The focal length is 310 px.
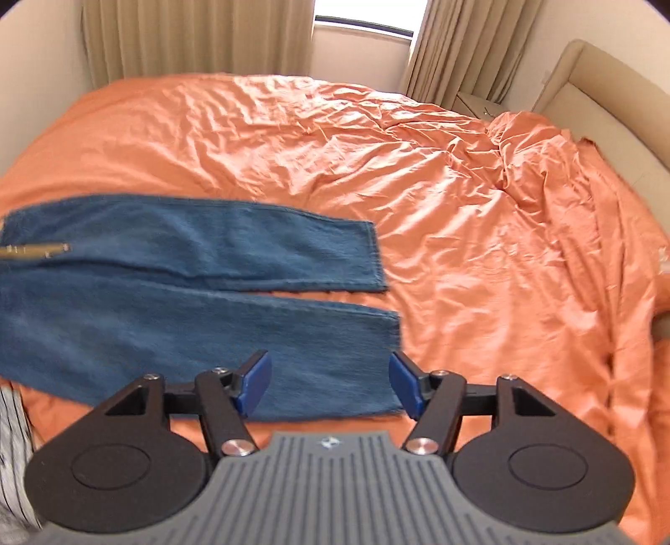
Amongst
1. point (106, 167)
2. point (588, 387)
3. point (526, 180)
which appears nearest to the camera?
point (588, 387)

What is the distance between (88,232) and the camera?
494 millimetres

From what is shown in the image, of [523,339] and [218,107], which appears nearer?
[523,339]

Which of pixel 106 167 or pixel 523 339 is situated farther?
pixel 106 167

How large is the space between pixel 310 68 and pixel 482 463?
6.159ft

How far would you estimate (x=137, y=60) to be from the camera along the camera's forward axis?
122.6 centimetres

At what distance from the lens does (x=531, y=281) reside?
583 mm

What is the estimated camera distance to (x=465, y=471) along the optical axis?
48 mm

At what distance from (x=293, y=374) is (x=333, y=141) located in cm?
59.8

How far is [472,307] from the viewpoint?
21.03 inches

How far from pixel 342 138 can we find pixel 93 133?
0.77 m

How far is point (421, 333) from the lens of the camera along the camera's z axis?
497 mm

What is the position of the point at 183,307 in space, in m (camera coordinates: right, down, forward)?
(-0.225, 0.036, 0.438)

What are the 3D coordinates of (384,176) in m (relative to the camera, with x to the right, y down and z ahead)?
(0.125, -0.251, 0.703)

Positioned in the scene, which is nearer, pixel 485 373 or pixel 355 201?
pixel 485 373

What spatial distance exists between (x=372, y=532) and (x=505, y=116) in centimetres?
132.3

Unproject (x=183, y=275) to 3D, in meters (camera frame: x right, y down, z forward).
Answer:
(-0.245, -0.013, 0.480)

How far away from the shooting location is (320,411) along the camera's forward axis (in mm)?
392

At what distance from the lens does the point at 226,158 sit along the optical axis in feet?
2.19

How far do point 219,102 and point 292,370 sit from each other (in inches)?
33.50

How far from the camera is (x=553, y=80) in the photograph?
90.5 cm

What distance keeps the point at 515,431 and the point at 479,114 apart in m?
1.66

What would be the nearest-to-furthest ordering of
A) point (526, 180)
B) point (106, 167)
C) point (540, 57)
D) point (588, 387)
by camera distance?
point (588, 387) < point (106, 167) < point (526, 180) < point (540, 57)
